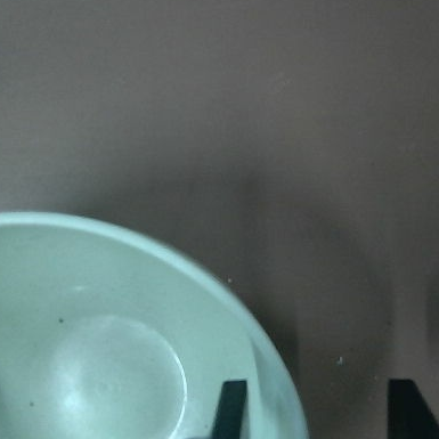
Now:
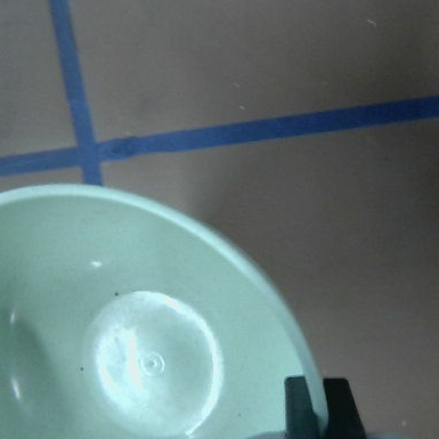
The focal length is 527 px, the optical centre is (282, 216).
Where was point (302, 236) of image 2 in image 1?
[205, 68]
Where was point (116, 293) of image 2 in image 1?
moved
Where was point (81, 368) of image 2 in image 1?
moved
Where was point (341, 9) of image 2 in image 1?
out of view
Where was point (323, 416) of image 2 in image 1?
on the gripper
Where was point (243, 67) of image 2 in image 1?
out of view
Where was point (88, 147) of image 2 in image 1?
out of view
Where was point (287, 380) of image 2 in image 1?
on the gripper
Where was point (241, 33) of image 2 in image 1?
out of view
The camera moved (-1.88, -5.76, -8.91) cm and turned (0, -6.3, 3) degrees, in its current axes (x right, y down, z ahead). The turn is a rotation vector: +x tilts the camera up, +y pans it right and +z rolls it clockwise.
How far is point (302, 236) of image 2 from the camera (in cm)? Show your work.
Match in image 1: (205, 68)
Lens distortion: small
Without the rotation = (205, 68) rotated by (0, 6.3, -3) degrees = (256, 72)
Disparity in y = 72 - 236 = -164 px
Pixels from centre = 72 - 216 = -144 px
Depth = (focal length * move down - pixels from centre * move ahead) / disparity = (527 * (-5.76) - (-144) * (-8.91)) / (-164) = (-3035.52 - 1283.04) / (-164) = -4318.56 / (-164) = 26.3 cm
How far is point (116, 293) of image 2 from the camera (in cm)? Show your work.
Match in image 1: it moved, so can't triangulate
Estimated depth ≈ 19.0 cm
